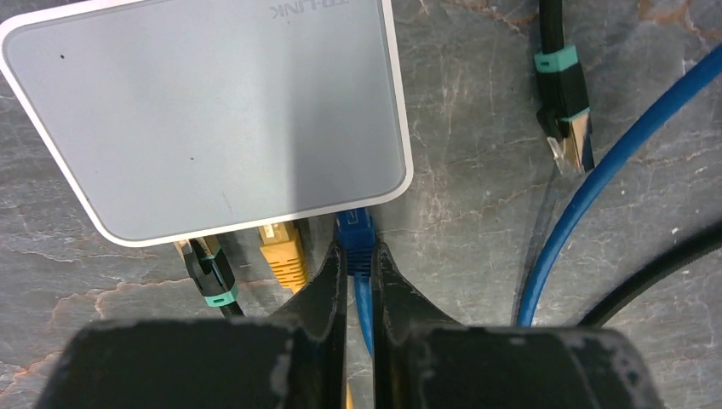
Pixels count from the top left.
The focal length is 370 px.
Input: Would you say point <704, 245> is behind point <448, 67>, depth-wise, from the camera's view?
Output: yep
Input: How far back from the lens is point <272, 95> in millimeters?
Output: 107 mm
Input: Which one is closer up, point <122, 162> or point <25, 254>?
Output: point <122, 162>
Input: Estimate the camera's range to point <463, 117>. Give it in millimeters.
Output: 129 mm
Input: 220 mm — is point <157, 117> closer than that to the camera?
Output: yep
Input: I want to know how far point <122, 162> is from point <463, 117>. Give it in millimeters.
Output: 113 mm
